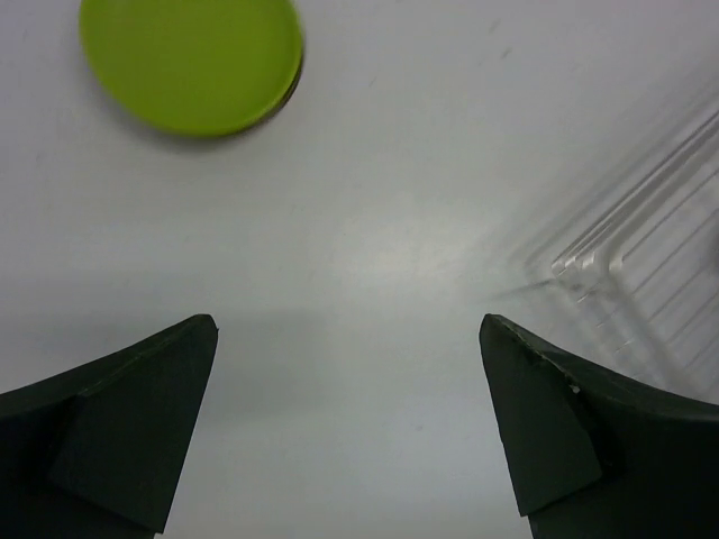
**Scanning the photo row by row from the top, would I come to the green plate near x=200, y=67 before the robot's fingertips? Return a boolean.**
true

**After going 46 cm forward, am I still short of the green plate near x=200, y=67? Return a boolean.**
false

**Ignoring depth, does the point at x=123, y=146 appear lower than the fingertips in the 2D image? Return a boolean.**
false

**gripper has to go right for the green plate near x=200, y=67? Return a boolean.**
false

